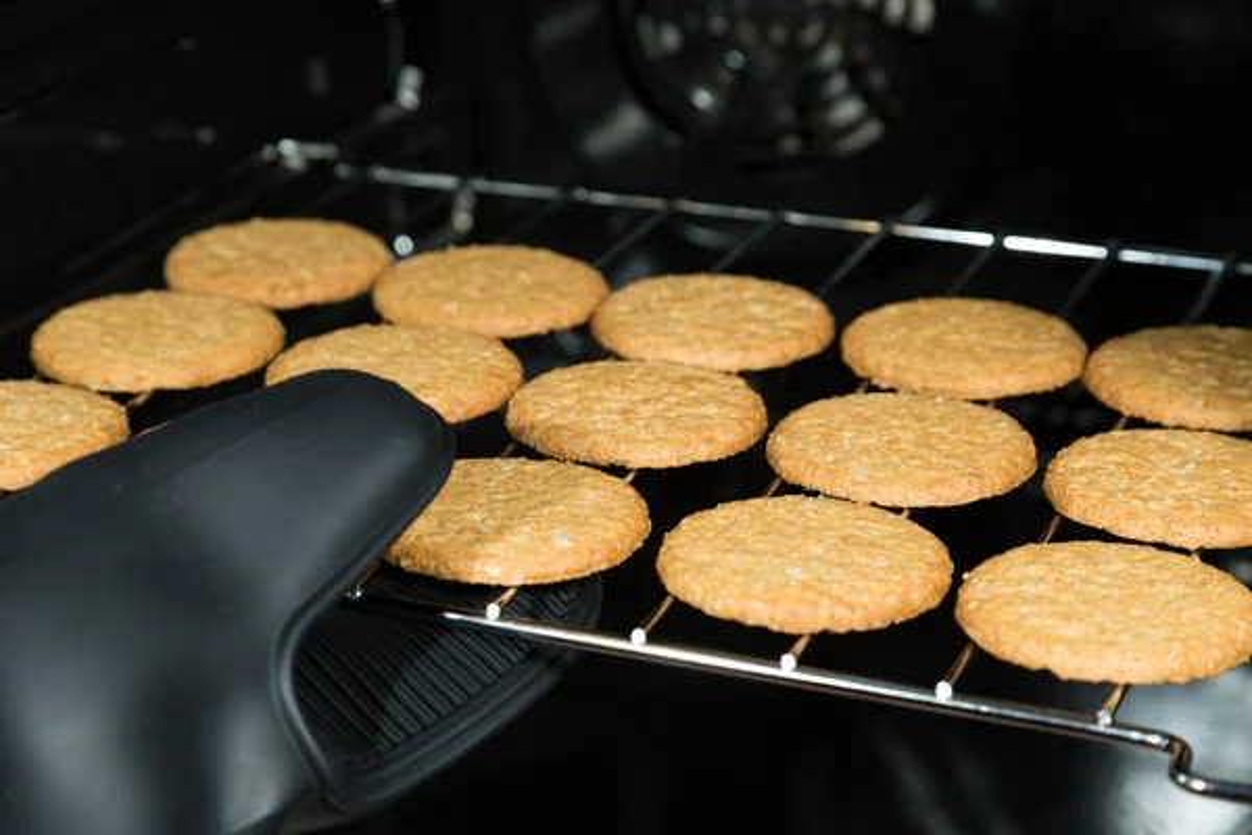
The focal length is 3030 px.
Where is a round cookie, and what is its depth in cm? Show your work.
Position in the image: (804, 564)
Edge pixels: (658, 558), (950, 573)
Apparent span = sqrt((950 - 658)^2 + (573 - 558)^2) = 292 px
Real span: about 7.1 cm
Distance = focal length * real span / apparent span = 3030 * 7.1 / 292 = 73.7 cm
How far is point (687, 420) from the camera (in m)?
0.813
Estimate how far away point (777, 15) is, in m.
0.942
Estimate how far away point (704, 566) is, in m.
0.735
